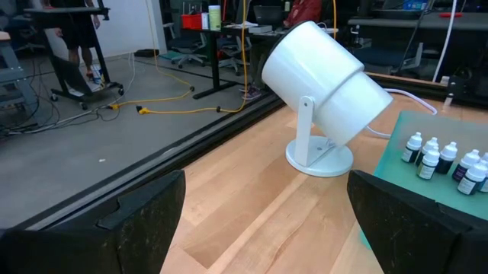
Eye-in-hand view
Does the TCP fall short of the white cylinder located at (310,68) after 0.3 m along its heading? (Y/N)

N

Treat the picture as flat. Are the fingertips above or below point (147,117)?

below

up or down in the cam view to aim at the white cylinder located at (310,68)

up

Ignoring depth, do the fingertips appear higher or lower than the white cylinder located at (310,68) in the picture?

lower

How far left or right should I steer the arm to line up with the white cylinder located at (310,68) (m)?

right by 0.068

